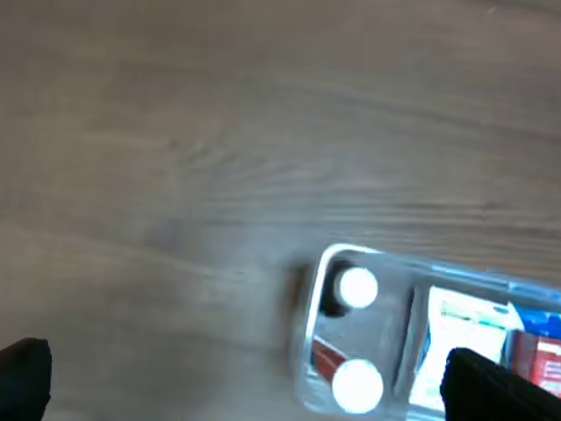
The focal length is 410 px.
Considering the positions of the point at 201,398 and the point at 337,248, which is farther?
the point at 337,248

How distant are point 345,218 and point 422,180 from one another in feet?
0.326

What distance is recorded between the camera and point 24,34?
43.0 cm

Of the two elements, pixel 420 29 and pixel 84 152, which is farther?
pixel 420 29

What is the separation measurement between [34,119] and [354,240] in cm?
36.3

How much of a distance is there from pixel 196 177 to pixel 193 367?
0.191m

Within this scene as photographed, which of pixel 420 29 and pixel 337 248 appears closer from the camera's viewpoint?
pixel 337 248

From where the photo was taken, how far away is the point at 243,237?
42.5cm

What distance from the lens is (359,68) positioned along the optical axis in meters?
0.483

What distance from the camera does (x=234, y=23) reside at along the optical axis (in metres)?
0.470

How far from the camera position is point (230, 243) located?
16.59 inches

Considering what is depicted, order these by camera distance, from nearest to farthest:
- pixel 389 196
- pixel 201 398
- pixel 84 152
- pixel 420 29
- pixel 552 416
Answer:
pixel 552 416 < pixel 201 398 < pixel 84 152 < pixel 389 196 < pixel 420 29

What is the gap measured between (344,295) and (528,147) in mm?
330

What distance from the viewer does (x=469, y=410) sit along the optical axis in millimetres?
88

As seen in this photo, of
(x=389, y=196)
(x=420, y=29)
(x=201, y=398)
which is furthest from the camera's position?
(x=420, y=29)

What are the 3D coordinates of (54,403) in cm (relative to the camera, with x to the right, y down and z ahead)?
(-21.4, 18.3, 36.6)

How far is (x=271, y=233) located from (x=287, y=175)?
6.6 cm

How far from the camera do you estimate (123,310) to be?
0.392m

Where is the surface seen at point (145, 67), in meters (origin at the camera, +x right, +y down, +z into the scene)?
(-0.149, -0.158, 0.444)

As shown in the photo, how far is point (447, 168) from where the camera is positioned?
18.74 inches

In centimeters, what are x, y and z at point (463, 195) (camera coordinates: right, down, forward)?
(20.1, -1.7, 47.3)

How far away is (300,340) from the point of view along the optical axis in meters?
0.414
